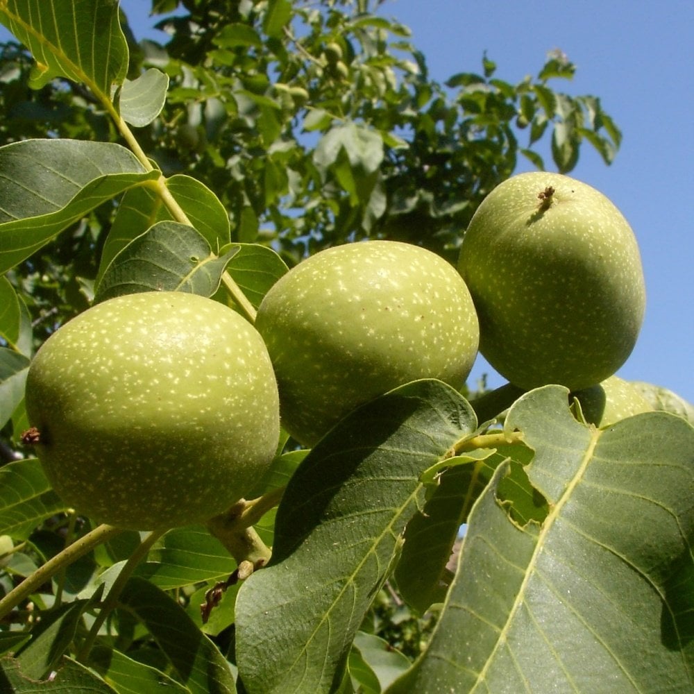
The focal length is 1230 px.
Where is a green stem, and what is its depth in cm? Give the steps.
Location: (175, 207)
Edges: (105, 103), (255, 320)
Size in pixels = √((255 - 105)² + (320 - 103)²) = 264 px
Physical size ≈ 5.8 cm
Depth = focal length · physical size / size in pixels = 1230 · 5.8 / 264 = 27.0 cm
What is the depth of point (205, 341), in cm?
21.6
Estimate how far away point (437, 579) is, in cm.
25.0
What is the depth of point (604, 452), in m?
0.214
